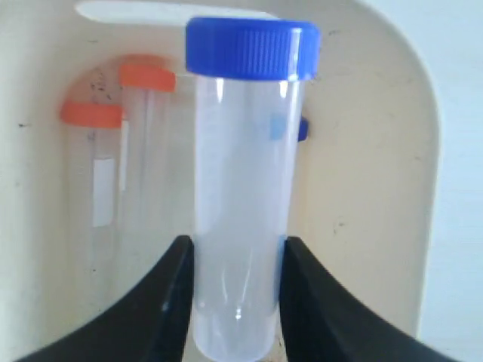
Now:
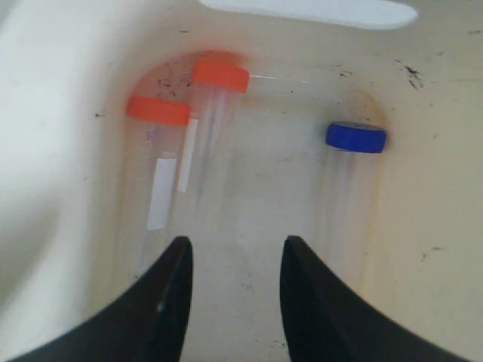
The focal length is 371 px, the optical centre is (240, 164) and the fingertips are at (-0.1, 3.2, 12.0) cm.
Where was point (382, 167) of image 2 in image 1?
[306, 153]
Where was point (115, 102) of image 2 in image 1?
[41, 111]
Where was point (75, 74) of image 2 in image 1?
out of view
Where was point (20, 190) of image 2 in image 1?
out of view
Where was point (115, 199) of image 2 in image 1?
[58, 200]
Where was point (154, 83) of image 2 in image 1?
[87, 87]
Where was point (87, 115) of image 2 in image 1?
[8, 126]
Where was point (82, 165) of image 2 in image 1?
[11, 172]
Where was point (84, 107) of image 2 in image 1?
[4, 120]
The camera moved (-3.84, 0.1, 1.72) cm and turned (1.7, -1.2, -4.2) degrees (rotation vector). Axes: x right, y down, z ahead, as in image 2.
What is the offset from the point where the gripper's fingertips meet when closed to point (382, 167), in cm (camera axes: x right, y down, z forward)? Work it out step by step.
Same point in image 1: (306, 153)
Lens distortion: small
With the camera's turn undone = (306, 153) rotated by (-1.7, 1.2, 4.2) degrees = (314, 169)
Shift in x = 314 - 382 = -68 px
Pixels from centre = 314 - 240 = 74 px
Depth = (focal length * move right - pixels from centre * move ahead) / shift = (371 * (-3.84) - 74 * 1.72) / (-68) = (-1424.64 - 127.28) / (-68) = -1551.92 / (-68) = 22.8 cm
Right of the camera = (x - centre x) * depth / focal length = (382 - 240) * 22.8 / 371 = 8.7 cm
Down from the camera = (y - centre y) * depth / focal length = (167 - 164) * 22.8 / 371 = 0.2 cm
Offset = (right, down, depth) - fingertips = (8.7, 0.2, 22.8) - (-0.1, 3.2, 12.0) = (8.8, -3.0, 10.8) cm
Would closing now pinch that exact spot? no
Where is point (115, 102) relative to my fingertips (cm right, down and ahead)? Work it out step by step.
Same point in image 1: (41, 111)
Lens distortion: small
With the camera's turn undone = (41, 111) rotated by (-1.7, 1.2, 4.2) degrees = (56, 109)
Shift in x = 56 - 115 = -59 px
Pixels from centre = 56 - 240 = -184 px
Depth = (focal length * move right - pixels from centre * move ahead) / shift = (371 * (-3.84) - (-184) * 1.72) / (-59) = (-1424.64 - (-316.48)) / (-59) = -1108.16 / (-59) = 18.8 cm
Right of the camera = (x - centre x) * depth / focal length = (115 - 240) * 18.8 / 371 = -6.3 cm
Down from the camera = (y - centre y) * depth / focal length = (102 - 164) * 18.8 / 371 = -3.1 cm
Offset = (right, down, depth) - fingertips = (-6.3, -3.1, 18.8) - (-0.1, 3.2, 12.0) = (-6.2, -6.3, 6.8) cm
Would closing now pinch that exact spot? no
